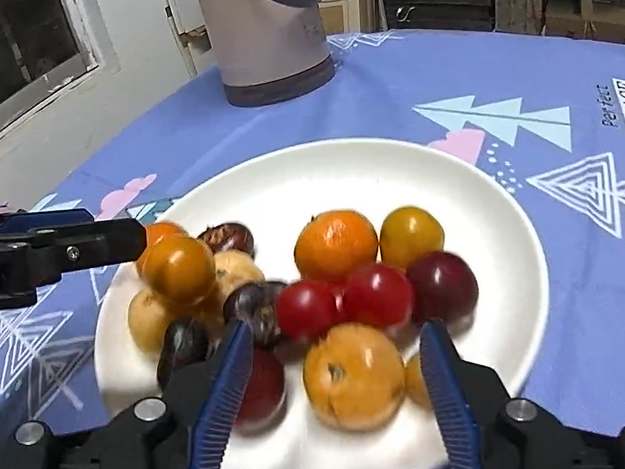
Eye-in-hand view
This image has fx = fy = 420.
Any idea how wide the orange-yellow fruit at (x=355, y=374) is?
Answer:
~44 mm
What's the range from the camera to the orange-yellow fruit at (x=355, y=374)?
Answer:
~161 mm
